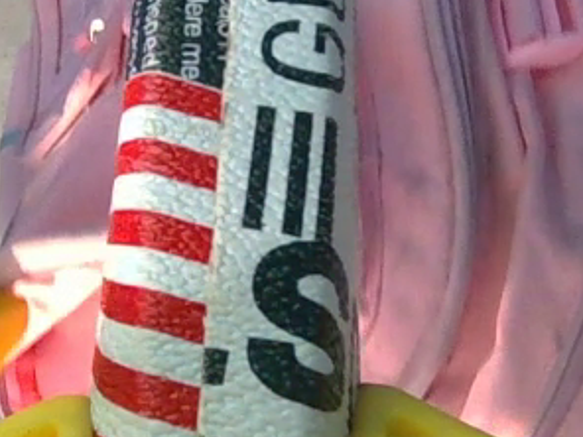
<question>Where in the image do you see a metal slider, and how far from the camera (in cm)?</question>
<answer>This image doesn't seem to have a metal slider in it.</answer>
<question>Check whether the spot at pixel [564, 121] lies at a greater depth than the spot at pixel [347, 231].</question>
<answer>Yes.</answer>
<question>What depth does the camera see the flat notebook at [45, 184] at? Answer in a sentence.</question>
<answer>I'd need a view that shows the flat notebook, and this one doesn't.</answer>
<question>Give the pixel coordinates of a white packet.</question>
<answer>[239, 124]</answer>
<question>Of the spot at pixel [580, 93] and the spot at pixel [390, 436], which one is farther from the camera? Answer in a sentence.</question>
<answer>Measured from the camera, the farther of the spot at pixel [390, 436] and the spot at pixel [580, 93] is the spot at pixel [580, 93].</answer>
